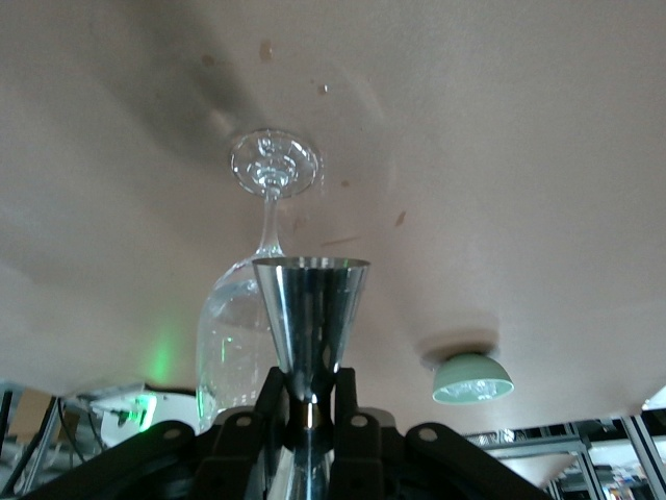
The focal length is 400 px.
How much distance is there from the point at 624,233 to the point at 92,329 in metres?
0.659

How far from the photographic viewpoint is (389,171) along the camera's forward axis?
0.334m

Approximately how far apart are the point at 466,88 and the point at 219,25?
16.4cm

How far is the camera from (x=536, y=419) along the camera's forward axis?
1.117 m

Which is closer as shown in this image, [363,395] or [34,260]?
[34,260]

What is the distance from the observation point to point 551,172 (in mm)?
342

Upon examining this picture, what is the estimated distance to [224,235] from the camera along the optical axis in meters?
0.393

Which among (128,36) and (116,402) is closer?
(128,36)

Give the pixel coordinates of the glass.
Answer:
[242, 344]

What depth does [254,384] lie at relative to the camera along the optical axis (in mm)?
225

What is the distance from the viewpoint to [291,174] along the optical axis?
32.8cm

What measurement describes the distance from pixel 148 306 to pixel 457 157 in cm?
40.3

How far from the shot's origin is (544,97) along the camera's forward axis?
28.2 cm

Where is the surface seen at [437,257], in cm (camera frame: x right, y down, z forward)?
(11.1, 0.4, 44.1)

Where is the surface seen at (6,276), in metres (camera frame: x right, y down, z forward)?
(-0.357, 0.024, 0.433)

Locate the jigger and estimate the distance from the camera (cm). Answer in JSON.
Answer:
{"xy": [311, 308], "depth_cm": 13.3}

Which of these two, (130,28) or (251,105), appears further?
(251,105)

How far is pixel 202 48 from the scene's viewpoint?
0.244 m

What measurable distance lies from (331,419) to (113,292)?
41.2cm
